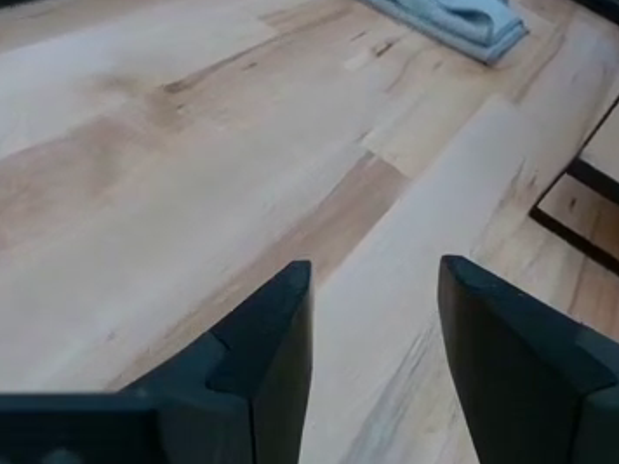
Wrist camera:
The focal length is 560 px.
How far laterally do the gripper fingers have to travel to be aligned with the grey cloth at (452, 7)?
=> Right 0.094m.
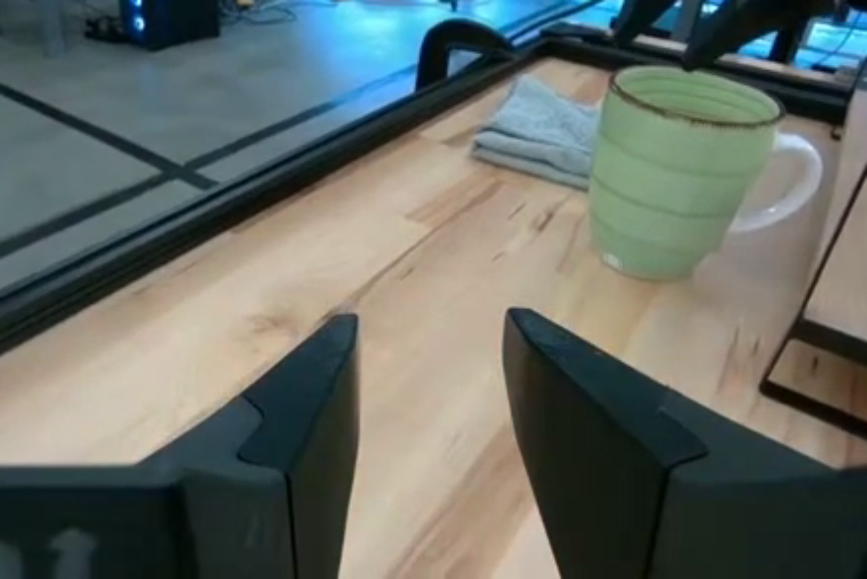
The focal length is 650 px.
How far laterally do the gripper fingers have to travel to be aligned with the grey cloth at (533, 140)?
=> Right 0.113m.
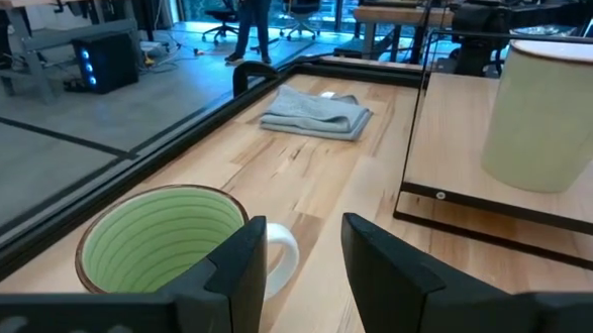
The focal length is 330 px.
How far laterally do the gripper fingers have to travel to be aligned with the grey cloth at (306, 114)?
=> Right 0.042m.
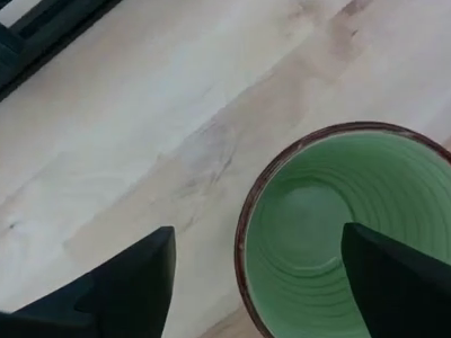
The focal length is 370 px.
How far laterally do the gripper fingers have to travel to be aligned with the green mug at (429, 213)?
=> Right 0.071m.
